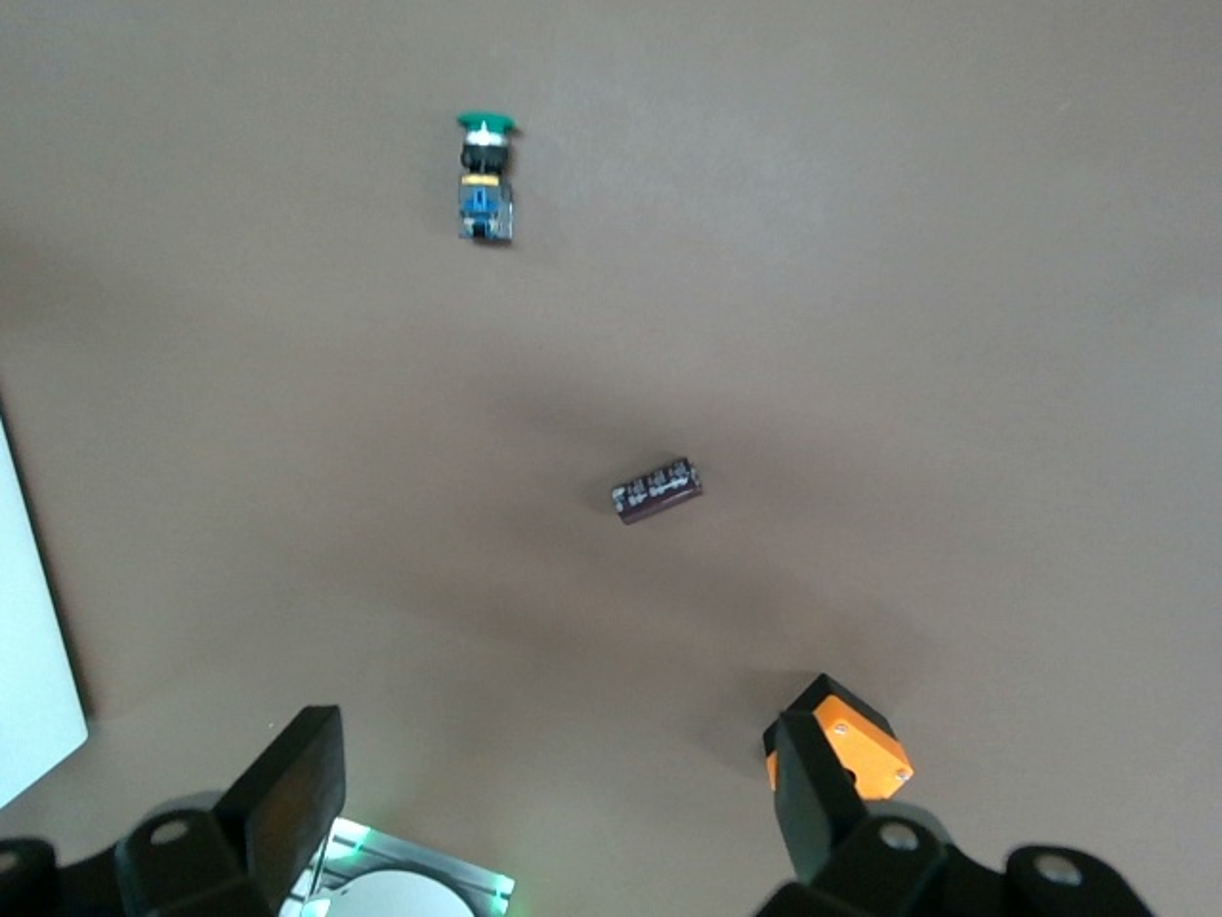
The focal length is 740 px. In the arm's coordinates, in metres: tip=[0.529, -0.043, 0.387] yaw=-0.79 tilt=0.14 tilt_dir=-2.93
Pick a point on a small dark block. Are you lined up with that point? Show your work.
Small dark block: pixel (669, 486)
Where the gripper would land: (636, 418)
Gap right in the image ≈ 0.024 m
Gap up in the image ≈ -0.045 m
Image right, in the arm's axes = (cos(yaw), sin(yaw)) = (cos(-0.79), sin(-0.79)) = (0.704, -0.710)
Image up, in the arm's axes = (-sin(yaw), cos(yaw)) = (0.710, 0.704)
Move = gap right × image right + gap up × image up = 0.024 × (0.704, -0.710) + (-0.045) × (0.710, 0.704) = (-0.015, -0.049) m
Target = tip + move = (0.529, -0.043) + (-0.015, -0.049) = (0.514, -0.092) m
Length of the move = √((-0.015)² + (-0.049)²) = 0.051 m
Lined up (within 0.02 m)? 0.051 ≥ 0.02, so no
